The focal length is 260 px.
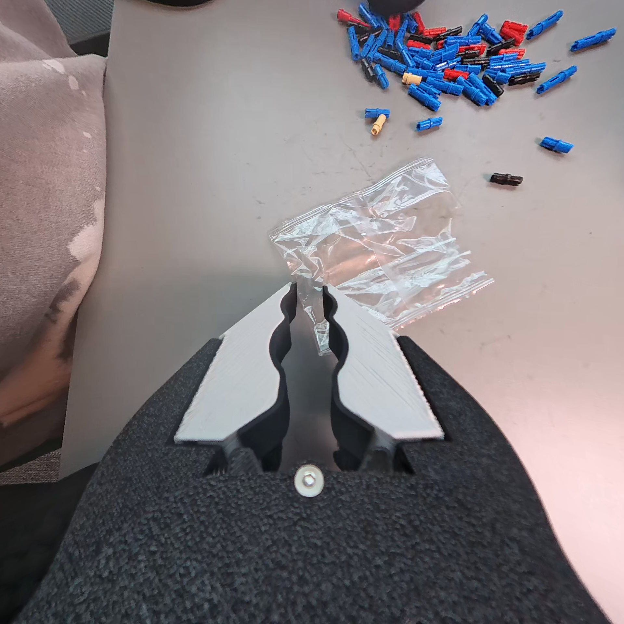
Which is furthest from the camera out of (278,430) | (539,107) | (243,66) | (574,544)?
(243,66)

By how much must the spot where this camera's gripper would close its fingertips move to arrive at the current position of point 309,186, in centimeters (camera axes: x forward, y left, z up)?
(1.8, 0.2, 6.7)

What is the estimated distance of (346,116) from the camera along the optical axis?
177 mm

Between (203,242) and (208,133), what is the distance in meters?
0.08

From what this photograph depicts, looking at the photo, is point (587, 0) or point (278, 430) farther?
point (587, 0)

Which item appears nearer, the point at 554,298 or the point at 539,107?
the point at 554,298

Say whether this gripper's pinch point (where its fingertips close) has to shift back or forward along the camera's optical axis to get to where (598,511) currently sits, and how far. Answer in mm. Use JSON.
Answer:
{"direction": "back", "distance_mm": 26}

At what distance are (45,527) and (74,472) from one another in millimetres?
27

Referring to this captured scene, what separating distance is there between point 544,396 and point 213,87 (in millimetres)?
289

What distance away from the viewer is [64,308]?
16.0 centimetres

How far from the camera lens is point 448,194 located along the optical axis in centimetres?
16.2

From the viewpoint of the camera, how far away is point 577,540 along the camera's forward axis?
0.412ft

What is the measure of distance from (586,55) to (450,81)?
0.09m

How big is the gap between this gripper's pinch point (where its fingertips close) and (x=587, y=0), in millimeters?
270

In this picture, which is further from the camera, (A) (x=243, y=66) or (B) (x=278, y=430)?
(A) (x=243, y=66)

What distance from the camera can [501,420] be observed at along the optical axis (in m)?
0.14

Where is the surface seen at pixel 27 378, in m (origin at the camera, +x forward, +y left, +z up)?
(0.163, 0.177, -0.042)

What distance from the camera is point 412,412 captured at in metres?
0.07

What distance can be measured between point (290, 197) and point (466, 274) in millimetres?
118

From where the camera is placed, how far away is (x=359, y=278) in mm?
157

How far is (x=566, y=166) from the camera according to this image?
6.22 inches

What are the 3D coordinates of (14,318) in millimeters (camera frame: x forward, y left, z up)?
(142, 161, -3)

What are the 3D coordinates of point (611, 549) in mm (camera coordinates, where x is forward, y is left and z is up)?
(124, -142, -112)

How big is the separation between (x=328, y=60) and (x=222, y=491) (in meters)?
0.25

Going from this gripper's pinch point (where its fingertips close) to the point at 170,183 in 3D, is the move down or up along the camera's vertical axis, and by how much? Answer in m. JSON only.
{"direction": "up", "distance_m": 0.074}

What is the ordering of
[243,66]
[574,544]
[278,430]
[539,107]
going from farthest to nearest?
1. [243,66]
2. [539,107]
3. [574,544]
4. [278,430]

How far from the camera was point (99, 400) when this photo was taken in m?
0.16
